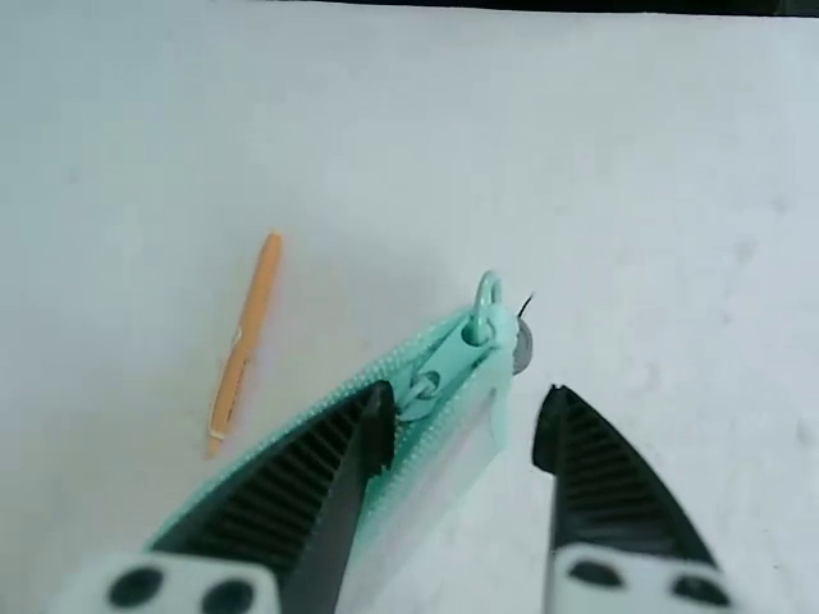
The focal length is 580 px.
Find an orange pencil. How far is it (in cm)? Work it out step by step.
Pixel: (251, 320)
Opposite edges: (209, 456), (278, 235)
Size in the image = √((278 - 209)² + (456 - 235)²) = 232 px
Actual size ≈ 13.8 cm
Depth = focal length × actual size / size in the image = 580 × 13.8 / 232 = 34.5 cm
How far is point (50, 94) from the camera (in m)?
0.418
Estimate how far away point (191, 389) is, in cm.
34.7
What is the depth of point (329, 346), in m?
0.339
